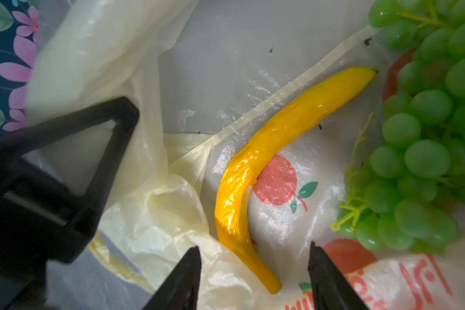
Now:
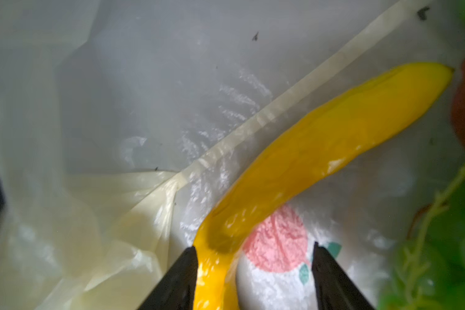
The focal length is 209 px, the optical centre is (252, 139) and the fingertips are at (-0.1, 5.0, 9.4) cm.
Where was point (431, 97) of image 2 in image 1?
[364, 85]
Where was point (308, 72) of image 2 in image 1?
[302, 72]
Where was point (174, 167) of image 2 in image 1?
[211, 131]
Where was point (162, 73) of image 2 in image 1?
[211, 69]
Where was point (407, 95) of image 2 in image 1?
[350, 83]
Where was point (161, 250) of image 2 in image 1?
[197, 188]
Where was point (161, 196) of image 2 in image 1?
[201, 150]
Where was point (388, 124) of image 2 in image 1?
[340, 99]
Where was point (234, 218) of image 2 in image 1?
[250, 157]
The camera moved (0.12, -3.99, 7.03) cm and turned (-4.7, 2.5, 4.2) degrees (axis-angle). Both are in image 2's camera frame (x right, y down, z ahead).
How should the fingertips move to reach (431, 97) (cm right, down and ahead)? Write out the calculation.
Match in image 1: (364, 85)
Lens distortion: small
Without the rotation = (364, 85) rotated by (4.7, -2.5, -4.2) degrees = (350, 60)
Shift in x = 350 - 431 = -81 px
Pixels from centre = 350 - 252 = 98 px
Depth = (focal length * move right - pixels from centre * move ahead) / shift = (209 * 0.12 - 98 * 7.03) / (-81) = (25.08 - 688.94) / (-81) = -663.86 / (-81) = 8.2 cm
Right of the camera = (x - centre x) * depth / focal length = (431 - 252) * 8.2 / 209 = 7.0 cm
Down from the camera = (y - centre y) * depth / focal length = (97 - 139) * 8.2 / 209 = -1.6 cm
From the fingertips = (right, down, depth) - fingertips = (7.0, -1.6, 8.2) - (-0.1, 5.0, 9.4) = (7.1, -6.6, -1.2) cm
Would the fingertips close on that exact spot? no
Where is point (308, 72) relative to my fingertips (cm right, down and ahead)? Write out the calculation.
Match in image 1: (302, 72)
Lens distortion: small, but non-square pixels can throw off triangulation
Depth ≈ 11.3 cm
Right of the camera ≈ 3.1 cm
Down from the camera ≈ -3.4 cm
From the fingertips = (right, down, depth) - fingertips = (3.1, -3.4, 11.3) - (-0.1, 5.0, 9.4) = (3.2, -8.4, 1.9) cm
Would the fingertips close on that exact spot? no
